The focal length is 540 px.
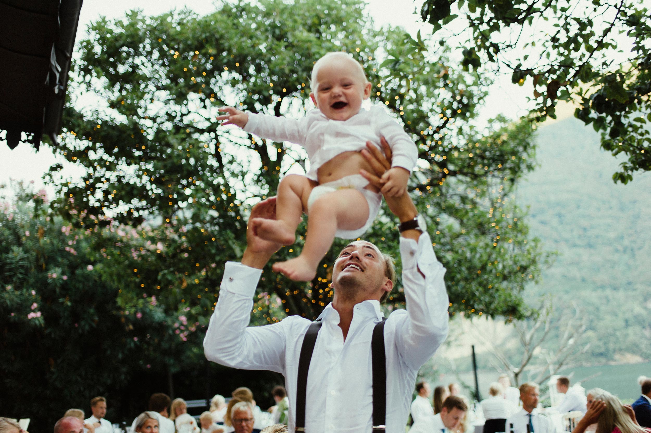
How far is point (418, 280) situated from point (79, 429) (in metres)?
3.56

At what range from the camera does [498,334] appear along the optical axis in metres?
22.3

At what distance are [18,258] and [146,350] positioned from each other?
9.55 ft

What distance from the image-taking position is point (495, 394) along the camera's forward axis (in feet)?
21.1

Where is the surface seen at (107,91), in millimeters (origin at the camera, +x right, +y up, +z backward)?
(-2869, 1647, -7164)

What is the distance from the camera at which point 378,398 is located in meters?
1.79

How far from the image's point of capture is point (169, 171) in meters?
6.60

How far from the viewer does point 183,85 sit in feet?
22.3

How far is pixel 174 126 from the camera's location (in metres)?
6.93

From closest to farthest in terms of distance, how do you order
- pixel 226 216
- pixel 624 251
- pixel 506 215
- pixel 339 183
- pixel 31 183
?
1. pixel 339 183
2. pixel 226 216
3. pixel 506 215
4. pixel 31 183
5. pixel 624 251

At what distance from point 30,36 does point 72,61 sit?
5288 millimetres

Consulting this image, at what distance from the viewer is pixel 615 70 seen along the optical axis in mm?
3273

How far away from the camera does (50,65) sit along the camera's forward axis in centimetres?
243

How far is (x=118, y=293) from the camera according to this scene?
8.74 meters

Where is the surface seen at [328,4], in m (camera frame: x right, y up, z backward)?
(0.05, 2.93, -7.55)

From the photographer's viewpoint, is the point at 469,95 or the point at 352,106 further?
the point at 469,95

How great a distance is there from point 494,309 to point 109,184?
5.25 metres

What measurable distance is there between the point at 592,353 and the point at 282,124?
2482cm

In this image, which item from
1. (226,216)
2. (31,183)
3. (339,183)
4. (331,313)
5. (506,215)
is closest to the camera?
(339,183)

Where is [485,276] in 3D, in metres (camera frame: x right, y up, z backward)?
(2.13, -0.79, -7.26)

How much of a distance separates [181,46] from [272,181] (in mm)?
2279

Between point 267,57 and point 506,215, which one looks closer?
point 267,57

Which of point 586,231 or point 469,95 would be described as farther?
point 586,231
